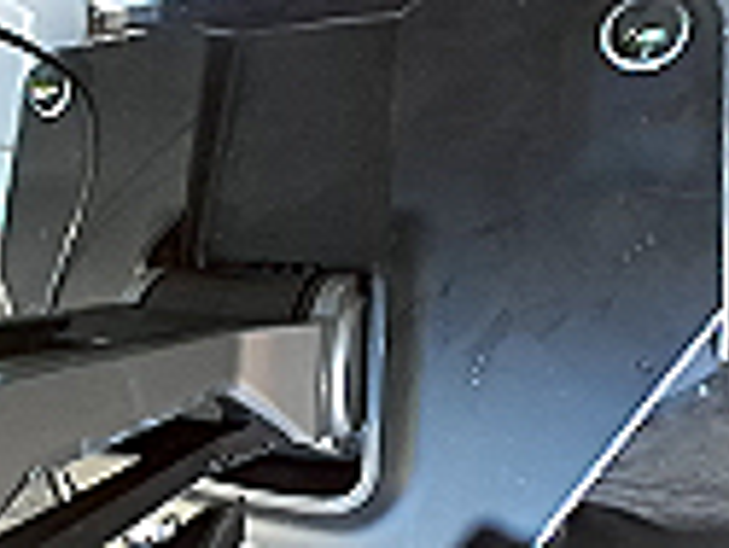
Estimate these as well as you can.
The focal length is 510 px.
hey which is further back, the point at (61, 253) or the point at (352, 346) the point at (61, 253)
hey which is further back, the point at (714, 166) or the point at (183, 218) the point at (183, 218)
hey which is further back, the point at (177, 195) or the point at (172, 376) the point at (177, 195)
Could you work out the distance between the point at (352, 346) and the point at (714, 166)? 27.0 centimetres
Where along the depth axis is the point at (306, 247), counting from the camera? 44.6 centimetres
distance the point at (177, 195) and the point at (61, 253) 14.1 centimetres
